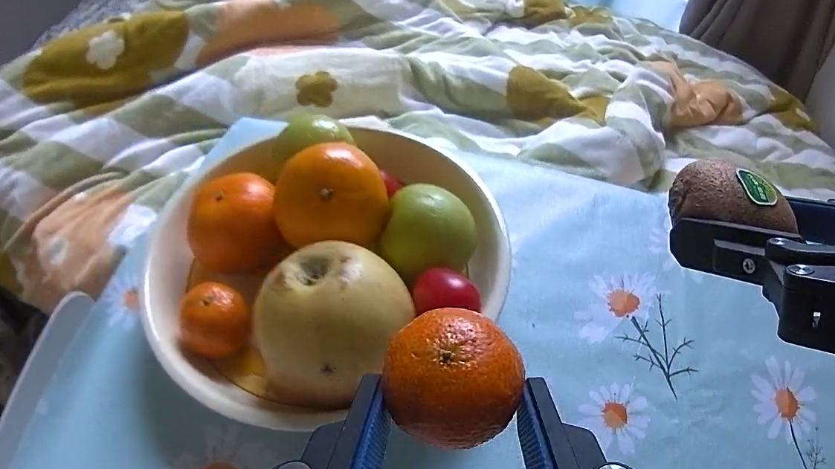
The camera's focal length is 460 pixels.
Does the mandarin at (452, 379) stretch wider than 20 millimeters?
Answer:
yes
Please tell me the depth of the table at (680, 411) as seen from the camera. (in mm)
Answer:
223
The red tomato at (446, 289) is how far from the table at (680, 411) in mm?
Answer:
148
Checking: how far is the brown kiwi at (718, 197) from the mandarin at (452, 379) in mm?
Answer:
120
